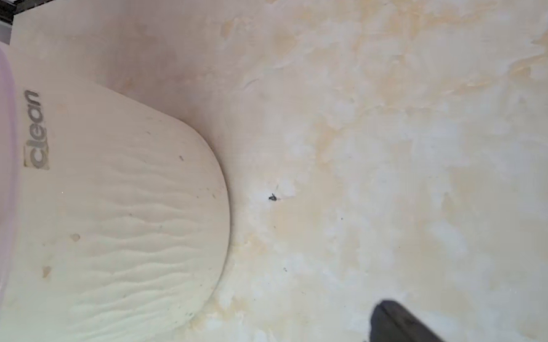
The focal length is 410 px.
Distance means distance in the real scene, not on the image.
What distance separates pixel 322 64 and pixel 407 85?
7.5cm

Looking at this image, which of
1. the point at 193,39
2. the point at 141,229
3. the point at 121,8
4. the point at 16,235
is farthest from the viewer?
the point at 121,8

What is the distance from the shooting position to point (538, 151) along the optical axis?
343 mm

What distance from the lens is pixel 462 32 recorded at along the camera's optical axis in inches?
14.35

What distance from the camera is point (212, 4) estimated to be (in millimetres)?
466

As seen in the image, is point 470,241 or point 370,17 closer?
point 470,241

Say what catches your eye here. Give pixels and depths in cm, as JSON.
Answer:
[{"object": "cream ribbed bin", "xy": [117, 226], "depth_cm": 27.3}]

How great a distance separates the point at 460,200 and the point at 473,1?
0.482 ft

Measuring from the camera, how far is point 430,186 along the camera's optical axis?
36.8cm

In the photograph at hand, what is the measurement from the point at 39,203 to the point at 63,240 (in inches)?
1.08

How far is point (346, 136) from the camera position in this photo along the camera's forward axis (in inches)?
15.59

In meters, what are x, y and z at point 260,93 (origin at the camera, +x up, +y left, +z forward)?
(0.076, 0.016, 0.433)

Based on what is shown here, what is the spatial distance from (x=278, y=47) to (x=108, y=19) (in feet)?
0.913

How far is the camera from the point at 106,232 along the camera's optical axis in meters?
0.264

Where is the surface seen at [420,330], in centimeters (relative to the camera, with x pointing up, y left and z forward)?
(-2.7, -2.6, 9.5)

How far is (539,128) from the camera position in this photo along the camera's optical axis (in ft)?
1.128

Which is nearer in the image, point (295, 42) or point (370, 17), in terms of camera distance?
point (370, 17)

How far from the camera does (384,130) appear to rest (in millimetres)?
383
